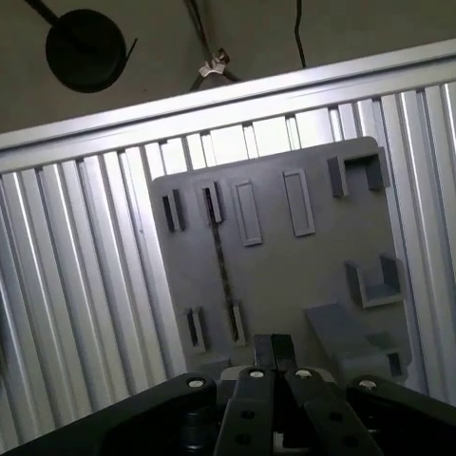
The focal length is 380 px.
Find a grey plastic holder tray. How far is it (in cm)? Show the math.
Position in the image: (299, 216)
Opposite edges: (172, 297), (392, 256)
Span in the image = √((392 − 172)² + (297 − 256)²) = 224 px
Real span ≈ 19.9 cm
Distance = focal length × real span / span in the image = 380 × 19.9 / 224 = 33.8 cm
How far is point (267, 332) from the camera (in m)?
0.346
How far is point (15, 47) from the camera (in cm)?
112.1
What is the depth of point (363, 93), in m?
0.335
